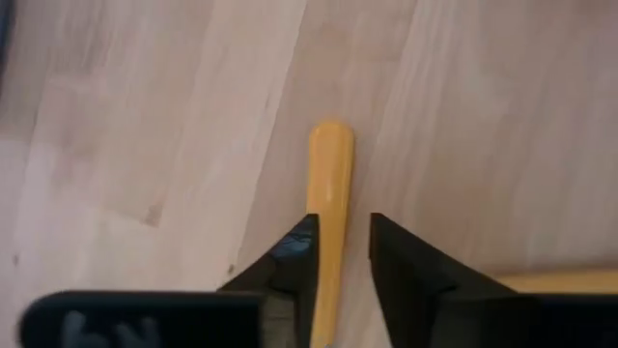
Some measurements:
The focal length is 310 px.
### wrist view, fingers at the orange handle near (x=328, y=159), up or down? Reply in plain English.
For the fingers to point right at the orange handle near (x=328, y=159), the wrist-cam view says move up.

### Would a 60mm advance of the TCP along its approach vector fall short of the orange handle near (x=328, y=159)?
no

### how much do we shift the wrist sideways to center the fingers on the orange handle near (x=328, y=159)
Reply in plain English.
Laterally, the orange handle near (x=328, y=159) lies away from the gripper tips by 3mm to the left.

